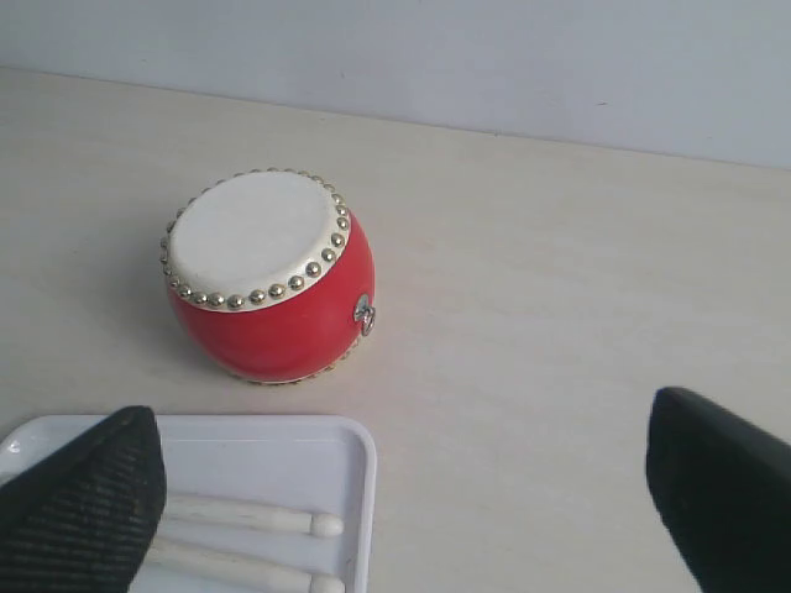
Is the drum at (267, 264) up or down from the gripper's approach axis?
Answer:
down
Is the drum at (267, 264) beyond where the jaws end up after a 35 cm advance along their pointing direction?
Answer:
no
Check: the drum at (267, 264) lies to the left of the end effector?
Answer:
yes
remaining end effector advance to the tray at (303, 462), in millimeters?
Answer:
around 227 mm
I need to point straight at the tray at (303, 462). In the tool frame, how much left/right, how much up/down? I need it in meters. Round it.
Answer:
left: 0.06 m and down: 0.18 m
